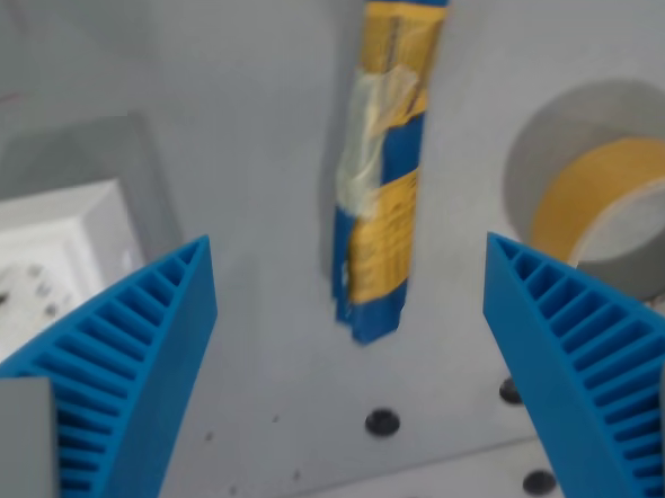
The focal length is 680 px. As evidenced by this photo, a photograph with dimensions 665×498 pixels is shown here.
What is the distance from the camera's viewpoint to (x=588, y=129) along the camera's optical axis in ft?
0.963

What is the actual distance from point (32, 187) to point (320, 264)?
0.132 meters

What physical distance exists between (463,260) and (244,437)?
0.482ft

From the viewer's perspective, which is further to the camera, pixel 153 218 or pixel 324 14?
pixel 153 218

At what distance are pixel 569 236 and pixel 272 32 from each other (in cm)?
14.5

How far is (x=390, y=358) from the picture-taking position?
1.108ft

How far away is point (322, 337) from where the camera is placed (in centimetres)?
33.3

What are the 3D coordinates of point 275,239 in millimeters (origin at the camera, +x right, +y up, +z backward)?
(-26, 4, -314)

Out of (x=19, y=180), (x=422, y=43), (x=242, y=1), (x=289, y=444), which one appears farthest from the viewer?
(x=289, y=444)

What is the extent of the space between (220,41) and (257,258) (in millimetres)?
97

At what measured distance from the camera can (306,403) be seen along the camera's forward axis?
348mm

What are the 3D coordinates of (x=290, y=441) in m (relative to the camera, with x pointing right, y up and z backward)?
(-0.022, -0.100, -0.357)

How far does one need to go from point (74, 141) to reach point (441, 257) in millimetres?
170

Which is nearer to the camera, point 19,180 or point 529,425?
point 19,180

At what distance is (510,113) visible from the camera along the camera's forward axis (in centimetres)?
29.1

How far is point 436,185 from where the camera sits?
0.304 metres

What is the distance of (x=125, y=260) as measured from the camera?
0.299 metres

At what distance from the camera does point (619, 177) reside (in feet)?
0.876

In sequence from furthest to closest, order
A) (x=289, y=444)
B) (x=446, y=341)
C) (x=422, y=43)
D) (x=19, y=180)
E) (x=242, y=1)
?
(x=289, y=444), (x=446, y=341), (x=19, y=180), (x=242, y=1), (x=422, y=43)

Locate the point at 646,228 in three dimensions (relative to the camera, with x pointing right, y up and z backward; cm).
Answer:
(14.2, 0.9, -31.0)

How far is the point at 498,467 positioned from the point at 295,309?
0.462 feet

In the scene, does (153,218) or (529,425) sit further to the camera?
(529,425)

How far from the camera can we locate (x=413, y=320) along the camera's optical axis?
329 mm
